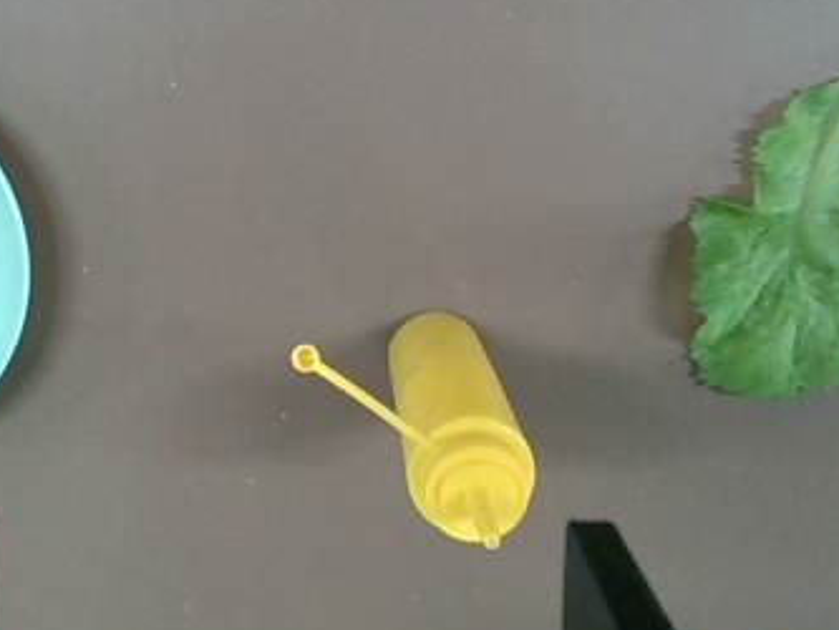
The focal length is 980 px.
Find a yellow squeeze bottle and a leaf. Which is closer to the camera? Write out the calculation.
Yellow squeeze bottle: at (472, 462), depth ≈ 34.9 cm
Leaf: at (802, 270), depth ≈ 47.6 cm
Comparison: 34.9 < 47.6
Closer: yellow squeeze bottle
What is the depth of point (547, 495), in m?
0.510
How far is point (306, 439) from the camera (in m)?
0.502
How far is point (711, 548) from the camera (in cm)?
51.6
